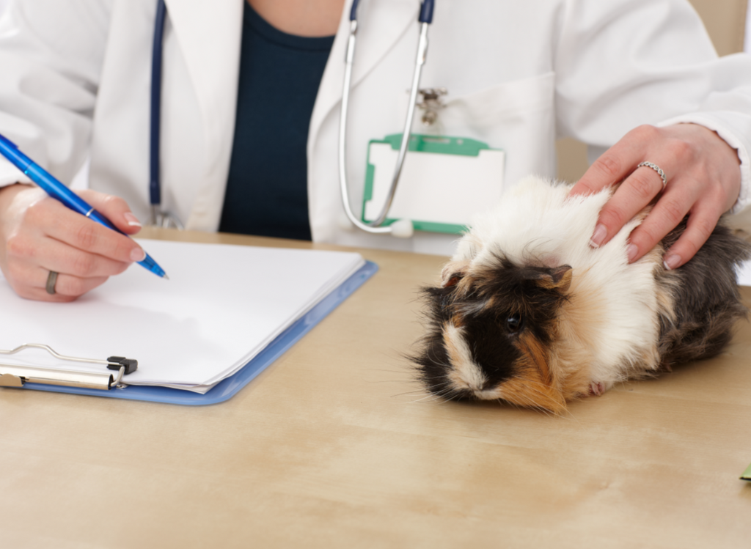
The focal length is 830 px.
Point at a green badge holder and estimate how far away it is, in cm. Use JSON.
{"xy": [433, 182], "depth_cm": 62.1}
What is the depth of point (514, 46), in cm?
63.3
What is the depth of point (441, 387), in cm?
34.0
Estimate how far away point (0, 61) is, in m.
0.587
